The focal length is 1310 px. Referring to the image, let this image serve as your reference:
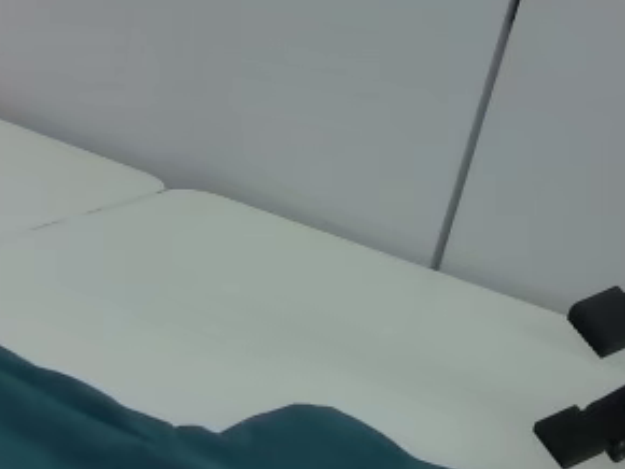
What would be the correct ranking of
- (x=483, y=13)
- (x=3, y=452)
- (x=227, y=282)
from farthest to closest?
(x=483, y=13) > (x=227, y=282) > (x=3, y=452)

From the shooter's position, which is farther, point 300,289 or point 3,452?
point 300,289

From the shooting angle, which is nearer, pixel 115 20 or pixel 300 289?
pixel 300 289

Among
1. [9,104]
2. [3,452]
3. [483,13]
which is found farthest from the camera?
[9,104]

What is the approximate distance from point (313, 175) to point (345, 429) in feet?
1.163

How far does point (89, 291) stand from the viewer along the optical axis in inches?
25.85

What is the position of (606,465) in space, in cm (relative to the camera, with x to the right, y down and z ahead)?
(13.5, 10.7, 61.6)

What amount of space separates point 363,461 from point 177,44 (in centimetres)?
44.3

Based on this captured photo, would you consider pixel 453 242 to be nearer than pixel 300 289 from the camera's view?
No

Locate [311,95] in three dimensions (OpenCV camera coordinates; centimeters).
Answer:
(-0.1, -9.2, 87.0)

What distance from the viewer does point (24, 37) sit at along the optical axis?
3.069 ft

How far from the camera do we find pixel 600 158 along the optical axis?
0.818 meters

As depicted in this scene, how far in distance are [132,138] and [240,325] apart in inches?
11.58

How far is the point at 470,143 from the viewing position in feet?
2.761

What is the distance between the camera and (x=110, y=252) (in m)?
0.724

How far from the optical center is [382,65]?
33.48 inches

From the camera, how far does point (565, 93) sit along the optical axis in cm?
81.7

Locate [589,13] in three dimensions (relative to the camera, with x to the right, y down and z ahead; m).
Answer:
(0.164, -0.132, 0.803)

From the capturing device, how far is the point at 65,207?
77.9 centimetres

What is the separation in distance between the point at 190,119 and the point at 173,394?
14.60 inches

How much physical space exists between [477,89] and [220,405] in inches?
13.56

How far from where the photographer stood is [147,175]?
2.947 feet

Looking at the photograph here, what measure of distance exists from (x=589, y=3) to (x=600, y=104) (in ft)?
0.199
